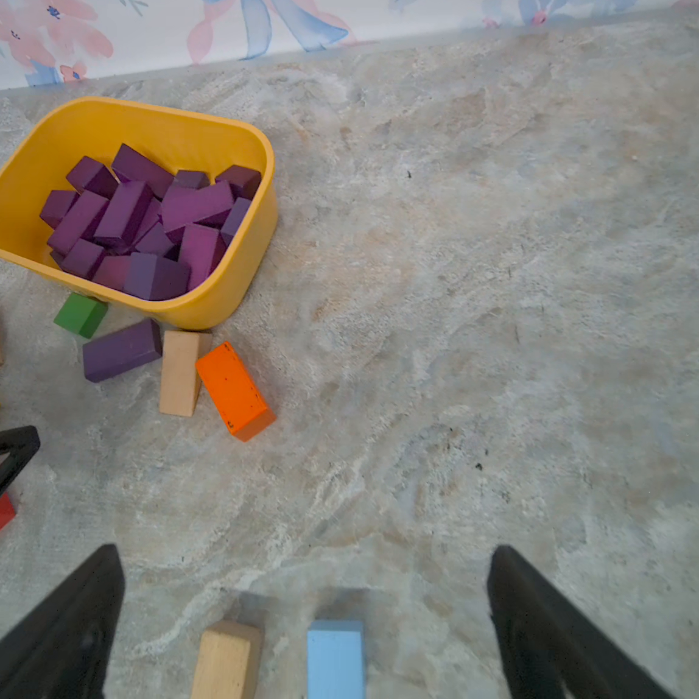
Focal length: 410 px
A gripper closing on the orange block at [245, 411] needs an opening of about 3.2 cm.
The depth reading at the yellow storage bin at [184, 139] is 37.5 cm.
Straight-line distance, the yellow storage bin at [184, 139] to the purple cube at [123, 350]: 18.5 cm.
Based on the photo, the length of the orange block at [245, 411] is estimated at 6.7 cm.
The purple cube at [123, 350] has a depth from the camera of 34.5 cm.
